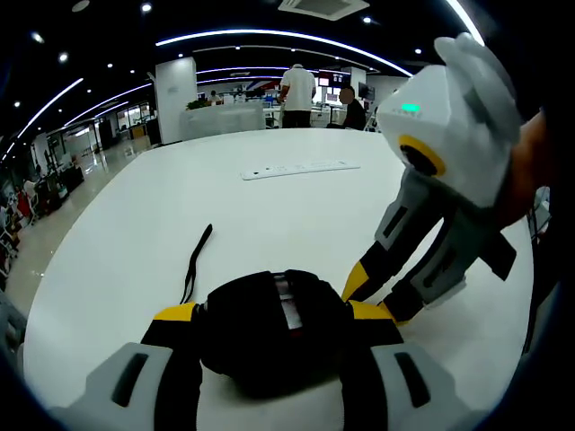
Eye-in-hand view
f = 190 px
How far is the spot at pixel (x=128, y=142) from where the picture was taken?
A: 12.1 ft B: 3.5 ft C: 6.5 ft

A

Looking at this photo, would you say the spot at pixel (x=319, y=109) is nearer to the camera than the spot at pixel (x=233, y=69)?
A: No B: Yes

B

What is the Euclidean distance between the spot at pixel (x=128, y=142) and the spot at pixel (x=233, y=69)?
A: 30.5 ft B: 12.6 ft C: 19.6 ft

B

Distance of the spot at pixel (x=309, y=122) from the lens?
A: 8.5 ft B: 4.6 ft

A

